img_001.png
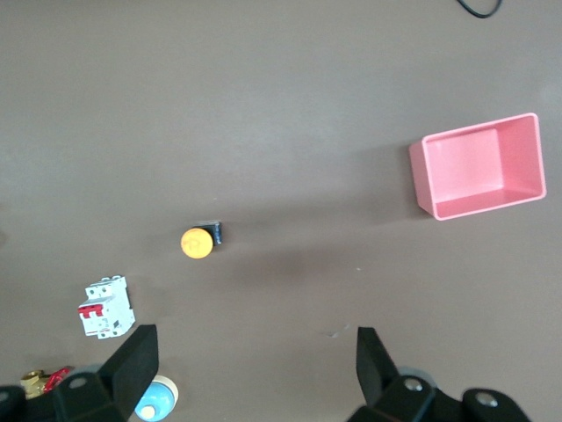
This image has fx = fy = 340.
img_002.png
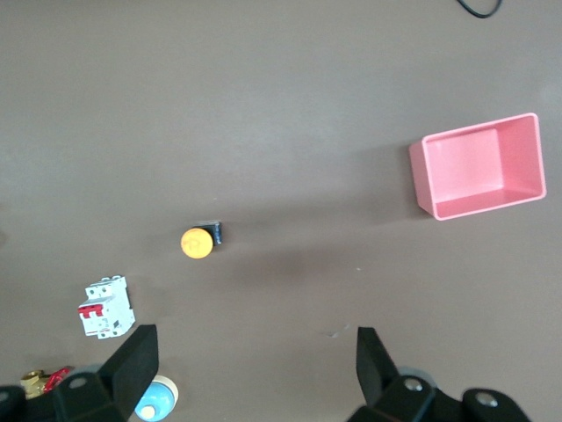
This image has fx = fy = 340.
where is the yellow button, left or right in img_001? left
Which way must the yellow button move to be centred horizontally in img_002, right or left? right
